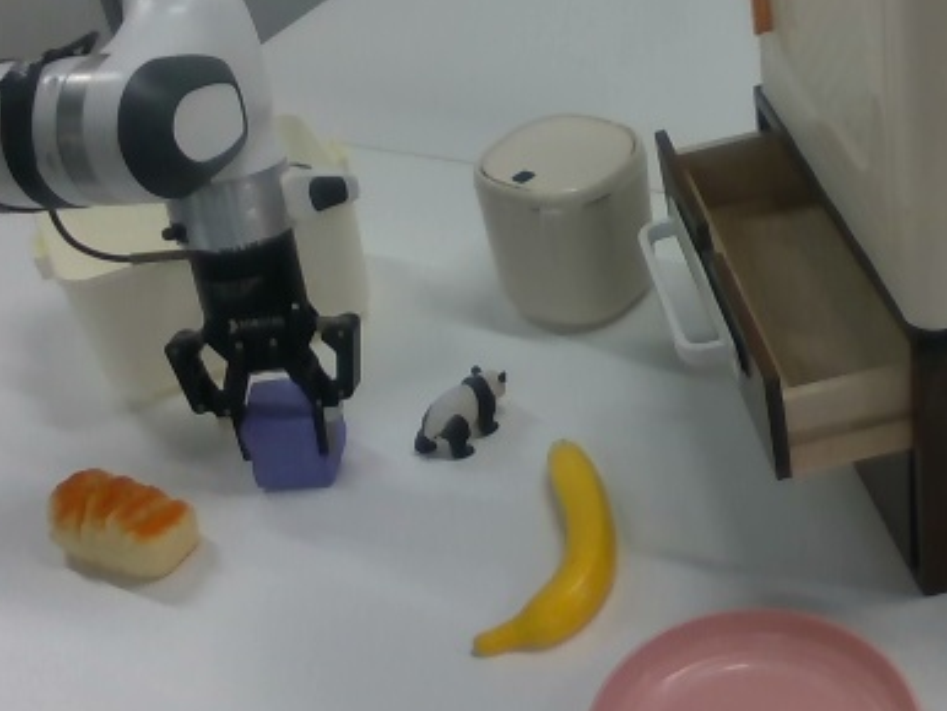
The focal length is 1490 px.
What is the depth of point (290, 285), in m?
1.057
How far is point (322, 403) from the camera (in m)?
1.089
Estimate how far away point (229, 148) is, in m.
0.962
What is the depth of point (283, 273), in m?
1.049
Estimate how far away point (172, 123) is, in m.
0.910
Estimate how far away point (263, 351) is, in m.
1.079
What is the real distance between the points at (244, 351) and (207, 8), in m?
0.250
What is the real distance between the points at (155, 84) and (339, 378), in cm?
27.1
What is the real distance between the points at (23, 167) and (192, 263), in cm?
15.0
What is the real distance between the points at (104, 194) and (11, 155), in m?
0.062
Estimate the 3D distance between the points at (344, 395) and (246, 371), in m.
0.074
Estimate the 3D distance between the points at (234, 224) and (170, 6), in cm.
15.2
